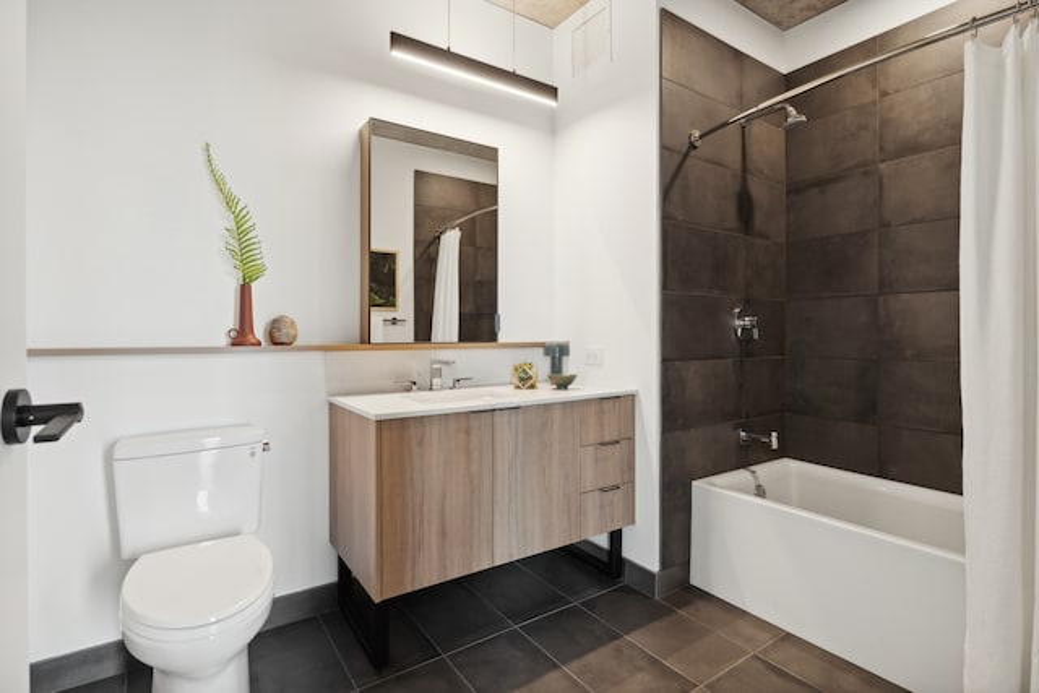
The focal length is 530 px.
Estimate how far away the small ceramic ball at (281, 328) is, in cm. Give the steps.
Edges: (265, 330), (298, 330)
True size ≈ 13.3 cm
Size in pixels = 298 - 265 = 33 px
Distance from the camera = focal length * true size / size in pixels = 530 * 13.3 / 33 = 213.6 cm
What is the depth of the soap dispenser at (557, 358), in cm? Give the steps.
Edges: (557, 341), (557, 375)
True size ≈ 17.8 cm
Size in pixels = 375 - 341 = 34 px
Distance from the camera = focal length * true size / size in pixels = 530 * 17.8 / 34 = 277.5 cm
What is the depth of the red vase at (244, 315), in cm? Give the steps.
Edges: (245, 284), (244, 346)
True size ≈ 24.6 cm
Size in pixels = sqrt((245 - 244)^2 + (346 - 284)^2) = 62 px
Distance from the camera = focal length * true size / size in pixels = 530 * 24.6 / 62 = 210.3 cm
